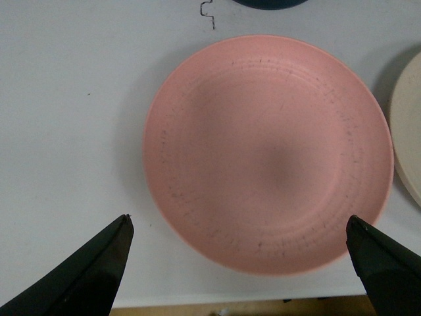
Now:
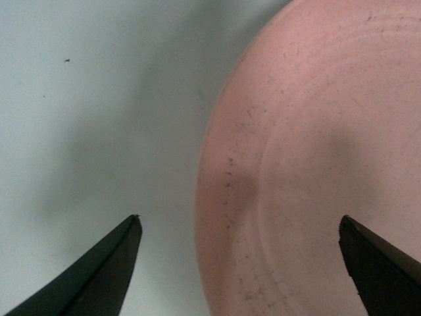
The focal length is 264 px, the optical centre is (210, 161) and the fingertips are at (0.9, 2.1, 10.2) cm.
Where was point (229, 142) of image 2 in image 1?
[162, 123]
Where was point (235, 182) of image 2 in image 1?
[167, 142]
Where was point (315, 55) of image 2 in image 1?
[206, 82]
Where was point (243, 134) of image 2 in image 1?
[171, 120]
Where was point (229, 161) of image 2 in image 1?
[163, 132]
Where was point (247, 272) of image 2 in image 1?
[174, 185]
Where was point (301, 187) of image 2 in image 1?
[202, 144]
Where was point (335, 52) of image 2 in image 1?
[217, 80]
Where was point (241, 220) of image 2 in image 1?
[170, 160]
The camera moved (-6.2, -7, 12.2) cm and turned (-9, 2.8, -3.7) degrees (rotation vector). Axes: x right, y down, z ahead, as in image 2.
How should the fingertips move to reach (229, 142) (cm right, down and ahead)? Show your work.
Same point in image 1: (162, 123)
Lens distortion: small
With the camera's turn undone = (162, 123) rotated by (9, -2.8, 3.7) degrees = (151, 75)
Disparity in x = 151 - 229 = -78 px
Pixels from centre = 151 - 210 = -59 px
Depth = (focal length * move right - pixels from centre * move ahead) / disparity = (264 * (-6.2) - (-59) * 12.2) / (-78) = (-1636.8 - (-719.8)) / (-78) = -917 / (-78) = 11.8 cm
Right of the camera = (x - centre x) * depth / focal length = (229 - 210) * 11.8 / 264 = 0.8 cm
Down from the camera = (y - centre y) * depth / focal length = (142 - 161) * 11.8 / 264 = -0.8 cm
Offset = (right, down, depth) - fingertips = (0.8, -0.8, 11.8) - (0.9, 2.1, 10.2) = (-0.1, -2.9, 1.6) cm
Would the fingertips close on that exact spot? no
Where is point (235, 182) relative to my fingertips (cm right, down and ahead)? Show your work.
Same point in image 1: (167, 142)
Lens distortion: small
With the camera's turn undone = (167, 142) rotated by (9, -2.8, 3.7) degrees = (155, 96)
Disparity in y = 96 - 182 = -86 px
Pixels from centre = 96 - 161 = -65 px
Depth = (focal length * move down - pixels from centre * move ahead) / disparity = (264 * (-7) - (-65) * 12.2) / (-86) = (-1848 - (-793)) / (-86) = -1055 / (-86) = 12.3 cm
Right of the camera = (x - centre x) * depth / focal length = (235 - 210) * 12.3 / 264 = 1.2 cm
Down from the camera = (y - centre y) * depth / focal length = (182 - 161) * 12.3 / 264 = 1.0 cm
Offset = (right, down, depth) - fingertips = (1.2, 1.0, 12.3) - (0.9, 2.1, 10.2) = (0.3, -1.1, 2.1) cm
Would the fingertips close on that exact spot? no
